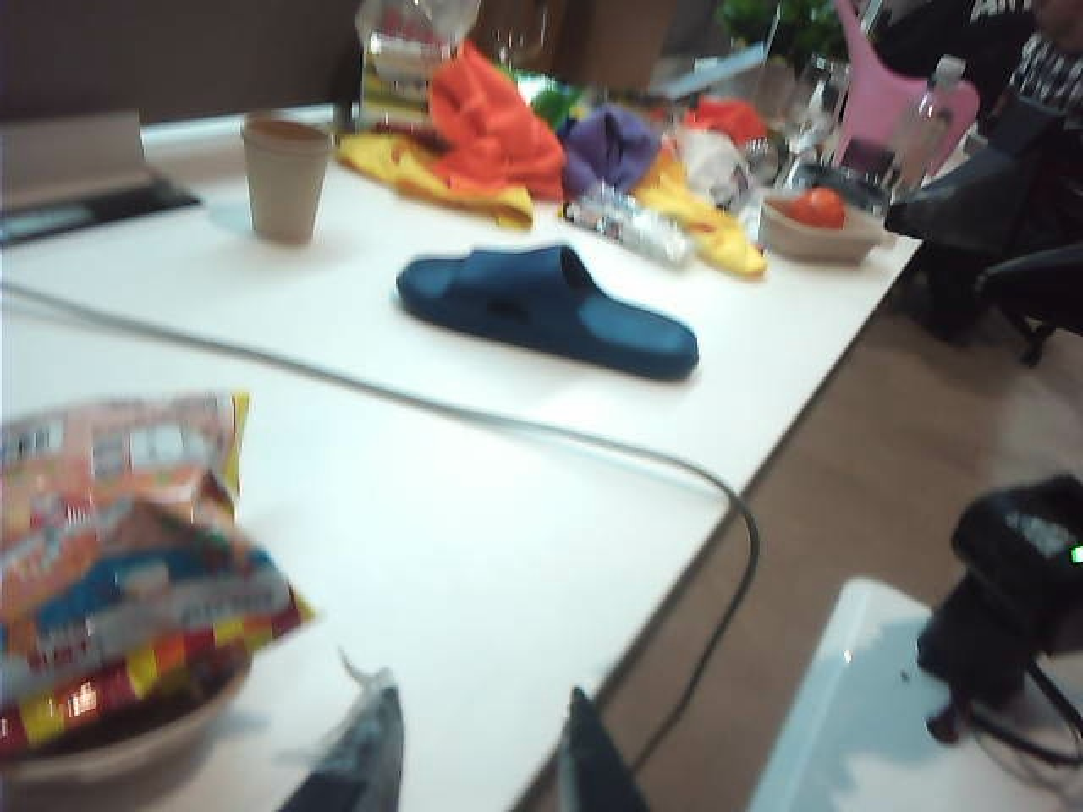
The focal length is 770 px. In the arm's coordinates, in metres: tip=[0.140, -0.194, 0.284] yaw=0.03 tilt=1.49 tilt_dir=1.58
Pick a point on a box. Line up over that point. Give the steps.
Box: at (119, 745)
Going straight down, the gripper lands: below the image
Error right in the image: about -0.118 m
Error up in the image: about 0.112 m
Image right, in the arm's axes = (cos(yaw), sin(yaw)) = (cos(0.03), sin(0.03)) = (1.000, 0.030)
Image up, in the arm's axes = (-sin(yaw), cos(yaw)) = (-0.030, 1.000)
Move = error right * image right + error up * image up = -0.118 * (1.000, 0.030) + 0.112 * (-0.030, 1.000) = (-0.121, 0.108) m
Target = tip + move = (0.140, -0.194) + (-0.121, 0.108) = (0.019, -0.086) m
Distance to move = sqrt((-0.121)^2 + 0.108^2) = 0.162 m
Lined up before moving (within 0.02 m)? 0.162 >= 0.02, so no
